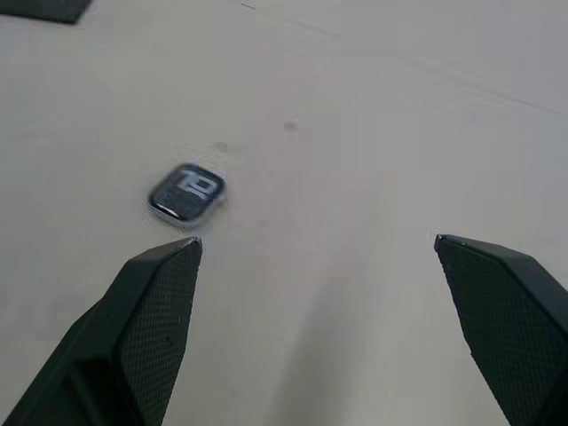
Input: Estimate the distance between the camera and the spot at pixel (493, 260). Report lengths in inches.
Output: About 2.9 inches
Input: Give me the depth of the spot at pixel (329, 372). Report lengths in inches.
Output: About 6.0 inches
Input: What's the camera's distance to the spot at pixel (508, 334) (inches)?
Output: About 2.7 inches
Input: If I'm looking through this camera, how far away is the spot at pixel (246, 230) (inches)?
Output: About 7.4 inches
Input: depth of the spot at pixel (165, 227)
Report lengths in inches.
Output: About 7.1 inches
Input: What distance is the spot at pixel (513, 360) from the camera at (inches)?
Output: About 2.7 inches
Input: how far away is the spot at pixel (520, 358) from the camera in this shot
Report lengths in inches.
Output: About 2.6 inches
